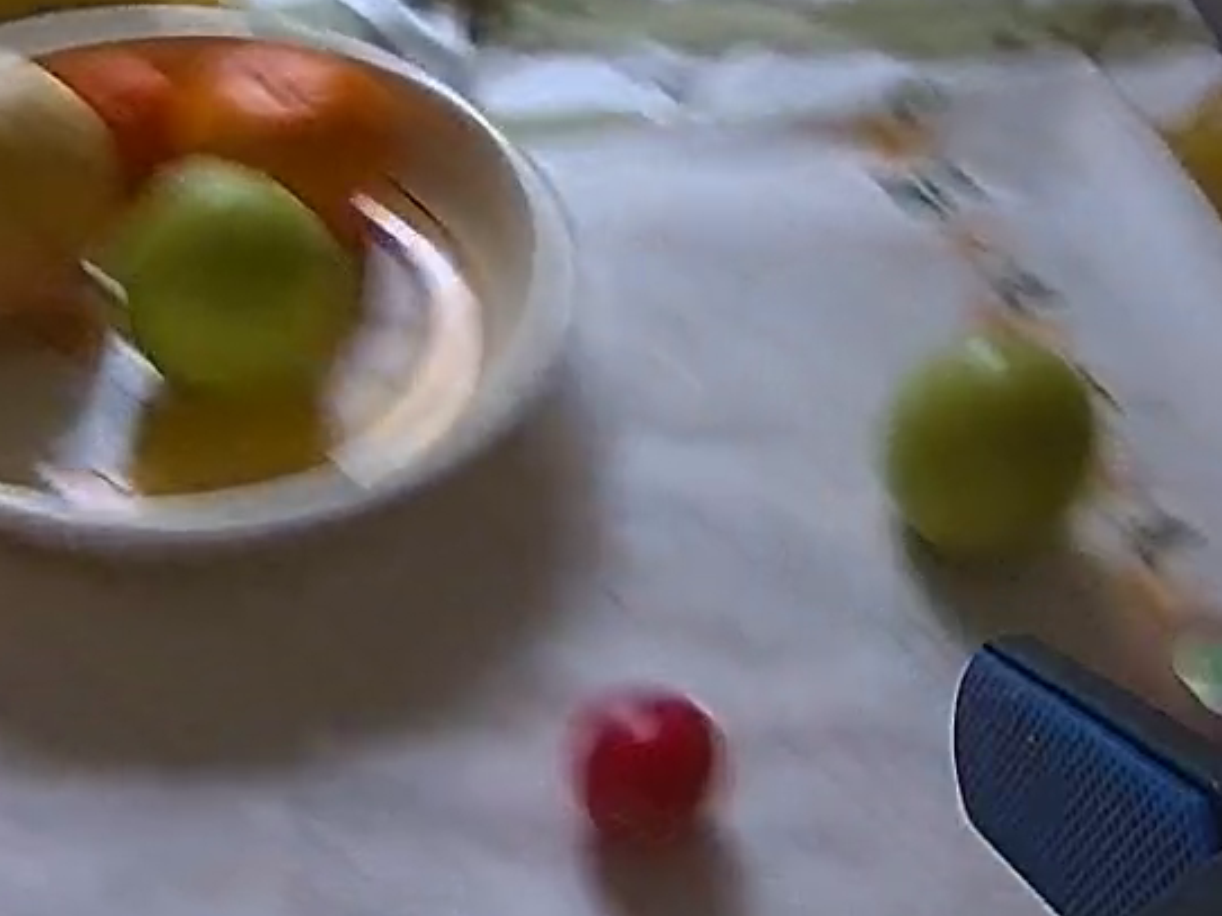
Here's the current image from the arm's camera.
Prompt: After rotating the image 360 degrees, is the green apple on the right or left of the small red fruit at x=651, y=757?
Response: right

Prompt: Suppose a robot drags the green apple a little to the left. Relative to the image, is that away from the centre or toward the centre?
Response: toward the centre

